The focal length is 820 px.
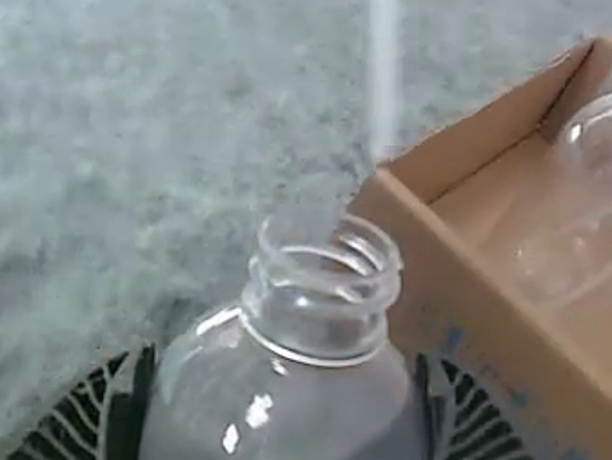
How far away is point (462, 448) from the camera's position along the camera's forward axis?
10.7 cm

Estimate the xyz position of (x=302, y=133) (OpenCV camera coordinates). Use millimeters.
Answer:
(-2, -42, 357)

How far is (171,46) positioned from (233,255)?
0.121 m

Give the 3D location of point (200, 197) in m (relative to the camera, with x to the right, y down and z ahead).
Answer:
(-0.041, -0.013, 0.315)

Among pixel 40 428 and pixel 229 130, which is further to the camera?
pixel 229 130

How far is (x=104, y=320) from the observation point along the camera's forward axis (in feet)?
0.875

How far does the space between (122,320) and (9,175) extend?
0.072 metres

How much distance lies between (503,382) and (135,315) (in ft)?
0.394

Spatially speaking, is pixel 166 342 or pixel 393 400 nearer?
pixel 393 400

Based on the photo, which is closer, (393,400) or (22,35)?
(393,400)

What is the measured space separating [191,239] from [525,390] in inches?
5.01

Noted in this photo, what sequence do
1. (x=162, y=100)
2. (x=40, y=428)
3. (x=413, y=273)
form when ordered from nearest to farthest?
(x=40, y=428)
(x=413, y=273)
(x=162, y=100)

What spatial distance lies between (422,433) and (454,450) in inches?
0.58

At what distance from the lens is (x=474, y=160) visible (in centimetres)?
35.6

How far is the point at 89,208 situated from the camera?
295mm

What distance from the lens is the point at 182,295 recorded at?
282mm

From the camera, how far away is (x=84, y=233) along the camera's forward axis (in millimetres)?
287

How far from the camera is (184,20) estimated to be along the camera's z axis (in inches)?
15.18

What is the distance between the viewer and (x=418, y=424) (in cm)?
12.1

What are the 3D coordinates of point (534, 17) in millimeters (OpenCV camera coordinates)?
(137, -127, 491)

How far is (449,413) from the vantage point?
0.114m

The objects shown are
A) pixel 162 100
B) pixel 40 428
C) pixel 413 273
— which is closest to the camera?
pixel 40 428

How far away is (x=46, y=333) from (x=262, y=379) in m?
0.161
